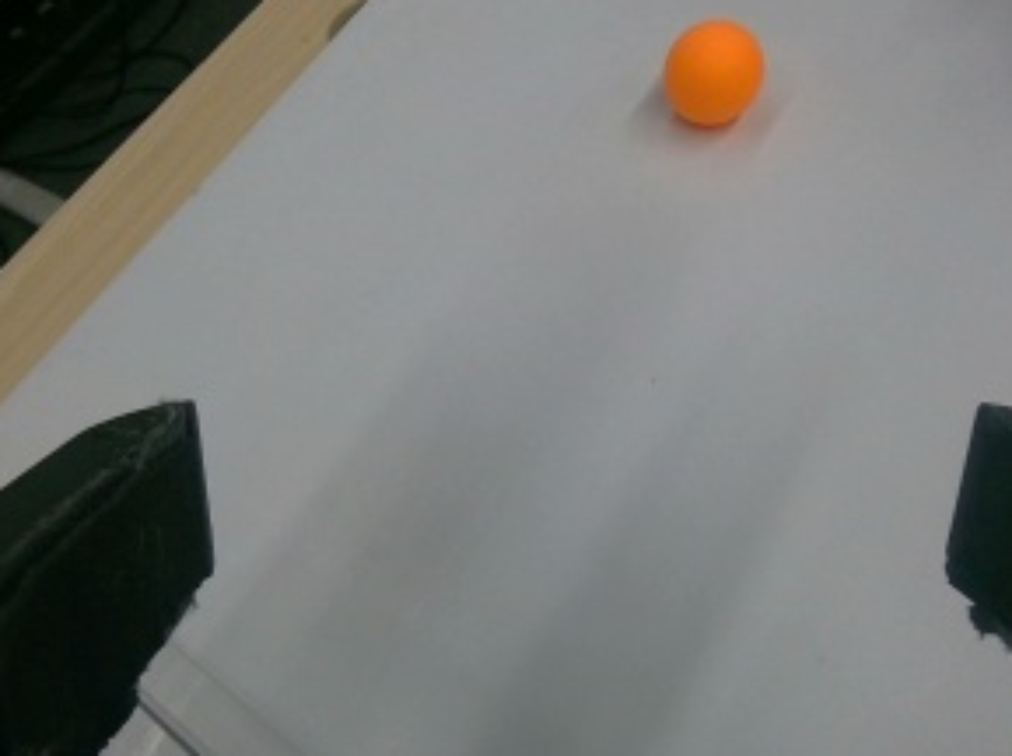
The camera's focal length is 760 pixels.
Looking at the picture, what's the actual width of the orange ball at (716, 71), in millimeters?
~40 mm
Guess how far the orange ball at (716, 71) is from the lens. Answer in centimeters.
~30.0 cm
